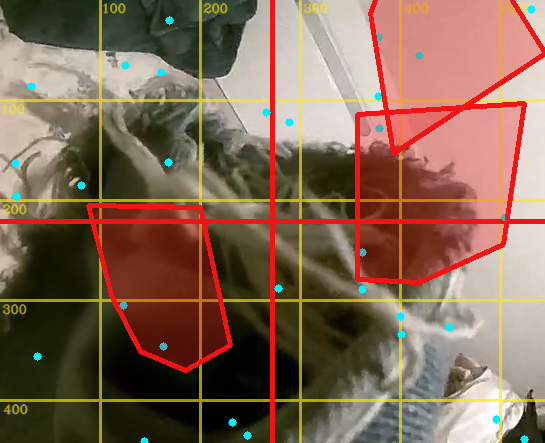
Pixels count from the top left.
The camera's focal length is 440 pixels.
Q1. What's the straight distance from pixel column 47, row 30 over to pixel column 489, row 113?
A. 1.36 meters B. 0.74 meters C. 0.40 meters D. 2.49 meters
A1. A

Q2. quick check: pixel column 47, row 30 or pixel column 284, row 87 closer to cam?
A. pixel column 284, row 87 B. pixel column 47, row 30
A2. B

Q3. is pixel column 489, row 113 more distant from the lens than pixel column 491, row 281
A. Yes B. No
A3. B

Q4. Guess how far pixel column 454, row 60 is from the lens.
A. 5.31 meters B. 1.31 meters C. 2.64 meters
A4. B

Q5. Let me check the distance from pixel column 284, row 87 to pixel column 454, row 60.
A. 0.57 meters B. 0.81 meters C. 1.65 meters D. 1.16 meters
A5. A

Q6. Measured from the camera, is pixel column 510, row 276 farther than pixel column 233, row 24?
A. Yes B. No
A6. A

